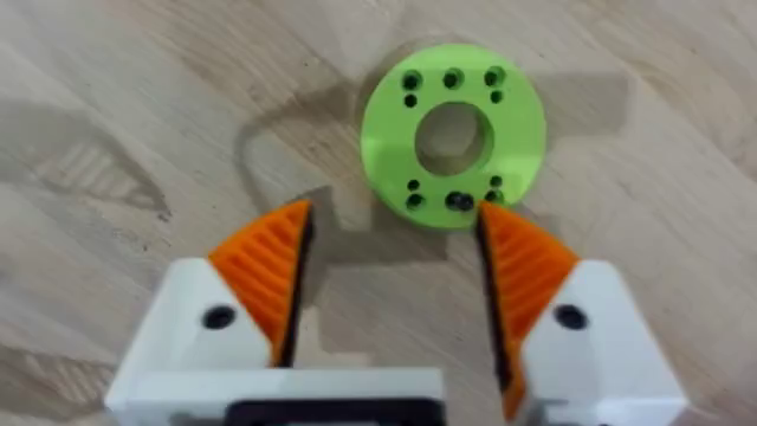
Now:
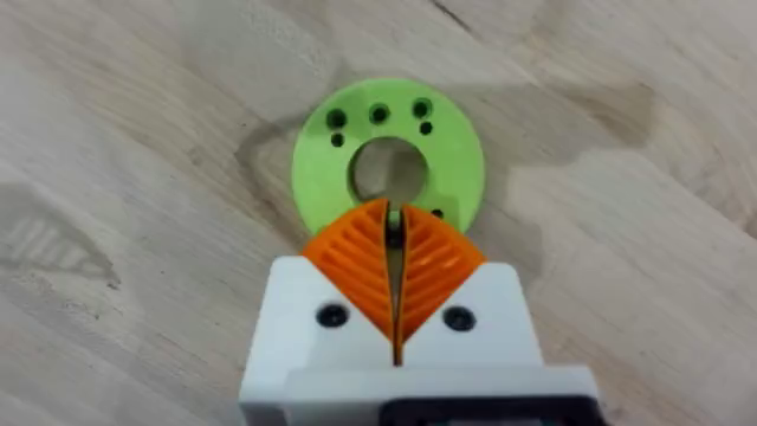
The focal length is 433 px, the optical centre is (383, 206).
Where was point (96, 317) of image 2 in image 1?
[144, 248]
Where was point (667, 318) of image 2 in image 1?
[694, 277]
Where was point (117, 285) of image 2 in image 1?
[168, 217]
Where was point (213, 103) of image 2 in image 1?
[276, 40]
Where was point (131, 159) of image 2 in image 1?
[190, 91]
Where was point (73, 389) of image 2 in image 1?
[118, 318]
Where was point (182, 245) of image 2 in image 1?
[236, 181]
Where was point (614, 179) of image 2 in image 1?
[658, 141]
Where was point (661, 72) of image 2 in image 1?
[712, 40]
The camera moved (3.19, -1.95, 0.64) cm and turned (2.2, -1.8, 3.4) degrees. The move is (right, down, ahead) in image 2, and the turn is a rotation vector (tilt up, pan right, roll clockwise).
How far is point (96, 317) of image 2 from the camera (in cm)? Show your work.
In image 1: (144, 248)
Lens distortion: small
With the camera's turn undone = (144, 248) rotated by (-2.2, 1.8, -3.4) degrees = (164, 278)
Disparity in x = 164 − 96 = 68 px
Pixels from centre = 164 − 383 = -219 px
Depth = (focal length × move right − pixels from centre × move ahead) ÷ disparity = (433 × 3.19 − (-219) × 0.64) ÷ 68 = (1381.27 − (-140.16)) ÷ 68 = 1521.43 ÷ 68 = 22.4 cm
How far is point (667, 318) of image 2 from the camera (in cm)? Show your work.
In image 1: (694, 277)
Lens distortion: small
With the camera's turn undone = (694, 277) rotated by (-2.2, 1.8, -3.4) degrees = (721, 276)
Disparity in x = 721 − 667 = 54 px
Pixels from centre = 721 − 383 = 338 px
Depth = (focal length × move right − pixels from centre × move ahead) ÷ disparity = (433 × 3.19 − 338 × 0.64) ÷ 54 = (1381.27 − 216.32) ÷ 54 = 1164.95 ÷ 54 = 21.6 cm
